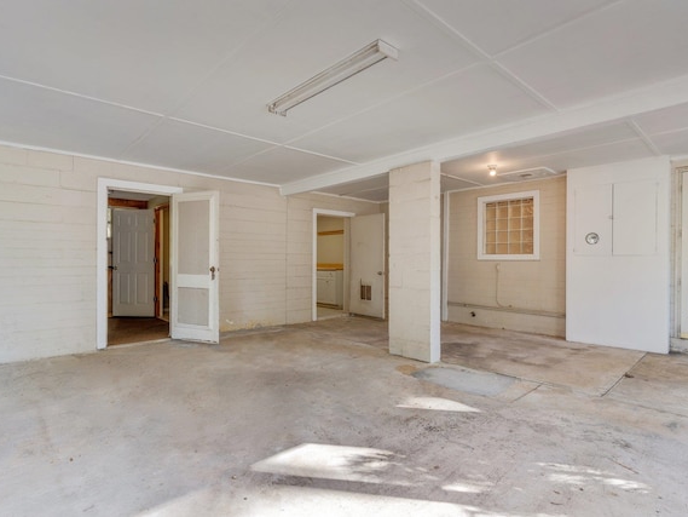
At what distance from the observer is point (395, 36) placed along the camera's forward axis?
7.18 feet

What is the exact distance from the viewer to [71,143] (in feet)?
14.2

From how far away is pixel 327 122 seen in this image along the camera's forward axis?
3598 mm

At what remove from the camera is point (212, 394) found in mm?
3366

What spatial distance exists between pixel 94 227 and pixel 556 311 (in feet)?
22.3

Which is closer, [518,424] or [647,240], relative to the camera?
[518,424]

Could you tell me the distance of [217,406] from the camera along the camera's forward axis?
3100 millimetres

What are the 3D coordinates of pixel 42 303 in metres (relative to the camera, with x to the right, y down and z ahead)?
(-3.61, 0.54, 4.55)

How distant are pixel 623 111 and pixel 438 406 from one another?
2.80 meters

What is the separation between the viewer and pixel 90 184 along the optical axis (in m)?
4.86

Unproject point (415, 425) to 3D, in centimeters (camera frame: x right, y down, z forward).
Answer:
(52, 122, 272)

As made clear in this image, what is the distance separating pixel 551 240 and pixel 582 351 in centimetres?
186

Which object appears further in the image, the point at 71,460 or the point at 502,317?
the point at 502,317

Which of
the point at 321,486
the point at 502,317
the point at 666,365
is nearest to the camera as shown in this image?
the point at 321,486

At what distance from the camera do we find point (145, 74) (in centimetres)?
270

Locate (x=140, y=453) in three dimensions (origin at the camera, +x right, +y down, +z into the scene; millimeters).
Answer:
(-1272, 1221, 2364)

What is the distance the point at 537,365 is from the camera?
425cm

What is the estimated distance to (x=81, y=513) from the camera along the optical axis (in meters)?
1.81

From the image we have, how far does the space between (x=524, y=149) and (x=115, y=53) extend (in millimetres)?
4049

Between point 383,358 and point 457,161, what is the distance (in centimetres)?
271

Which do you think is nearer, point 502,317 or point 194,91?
point 194,91

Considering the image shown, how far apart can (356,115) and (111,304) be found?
6687 millimetres

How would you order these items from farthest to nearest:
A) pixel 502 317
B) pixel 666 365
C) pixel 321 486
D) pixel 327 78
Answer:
pixel 502 317 → pixel 666 365 → pixel 327 78 → pixel 321 486
